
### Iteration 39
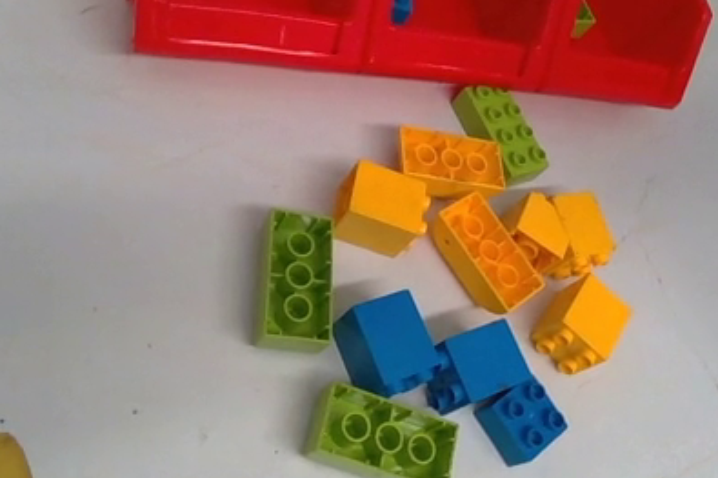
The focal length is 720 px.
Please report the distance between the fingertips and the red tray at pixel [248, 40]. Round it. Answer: Close to 12 in.

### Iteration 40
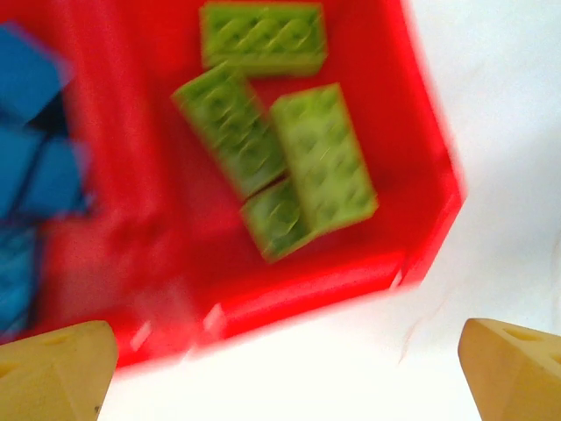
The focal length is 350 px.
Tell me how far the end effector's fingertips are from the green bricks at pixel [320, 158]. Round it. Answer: Estimated at 4 in.
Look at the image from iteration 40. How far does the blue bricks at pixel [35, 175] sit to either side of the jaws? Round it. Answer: Roughly 4 in left.
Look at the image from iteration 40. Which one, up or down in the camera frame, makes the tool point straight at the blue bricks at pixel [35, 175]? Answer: Camera frame says up.
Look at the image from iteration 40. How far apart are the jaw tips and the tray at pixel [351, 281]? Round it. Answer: I'd put it at 3 in.
